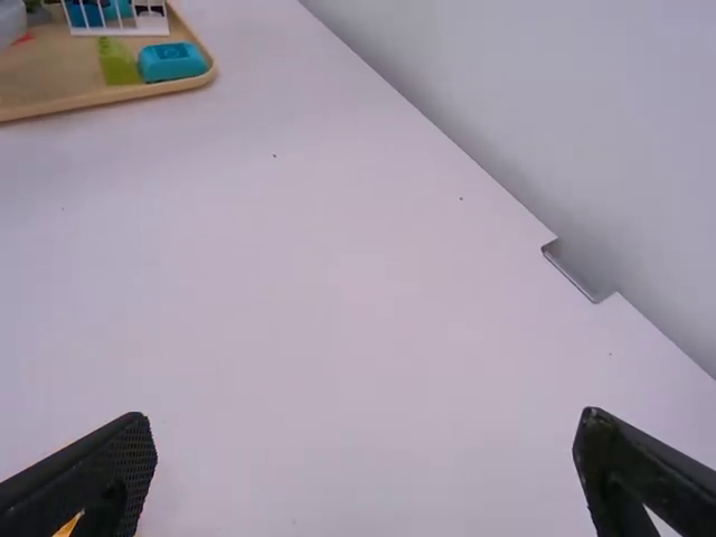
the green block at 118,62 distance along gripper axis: 0.379 meters.
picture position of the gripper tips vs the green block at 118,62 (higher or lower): Lower.
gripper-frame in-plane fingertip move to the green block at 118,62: 0.228 meters to the left and 0.073 meters up.
